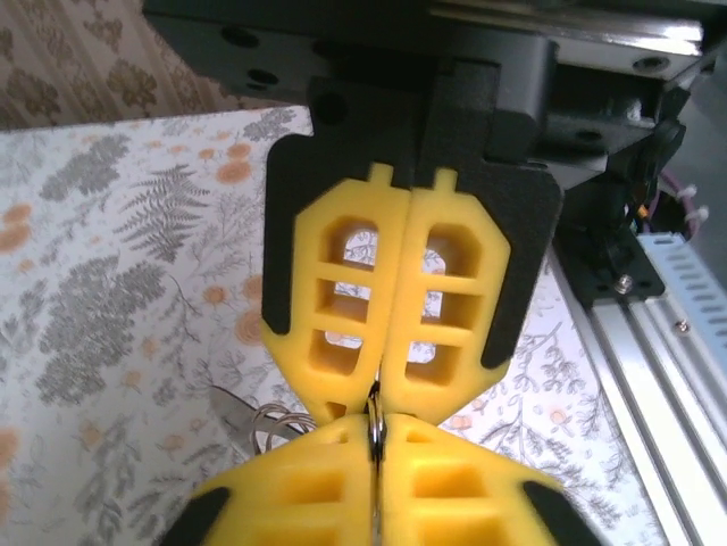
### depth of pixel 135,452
30.7 cm

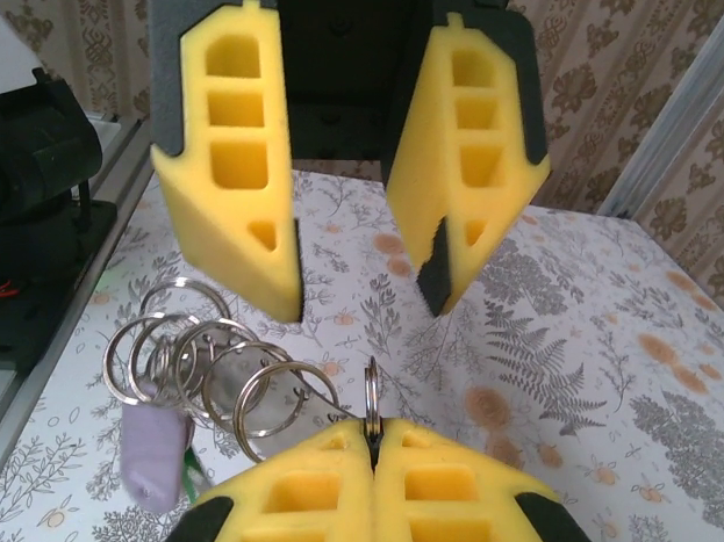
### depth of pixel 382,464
7.2 cm

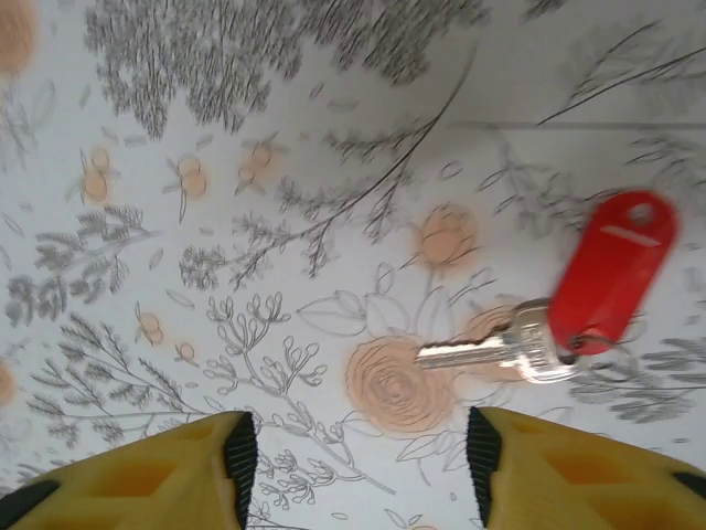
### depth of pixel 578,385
13.3 cm

